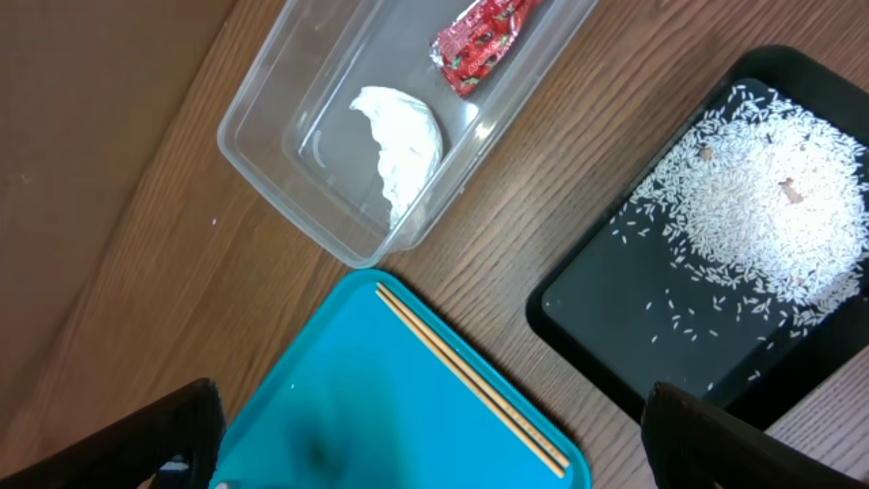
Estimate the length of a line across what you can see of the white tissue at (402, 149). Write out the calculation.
Actual size ≈ 5.7 cm
Endpoints: (380, 157), (440, 137)
Size in the image = sqrt((440 - 380)^2 + (157 - 137)^2) = 63 px
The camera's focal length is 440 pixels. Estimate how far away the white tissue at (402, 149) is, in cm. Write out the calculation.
Depth = focal length * actual size / size in the image = 440 * 5.7 / 63 = 39.8 cm
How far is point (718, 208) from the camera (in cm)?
34.7
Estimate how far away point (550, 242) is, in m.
0.393
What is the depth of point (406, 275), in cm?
43.7
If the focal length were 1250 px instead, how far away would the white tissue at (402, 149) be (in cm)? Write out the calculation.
Depth = focal length * actual size / size in the image = 1250 * 5.7 / 63 = 113.1 cm
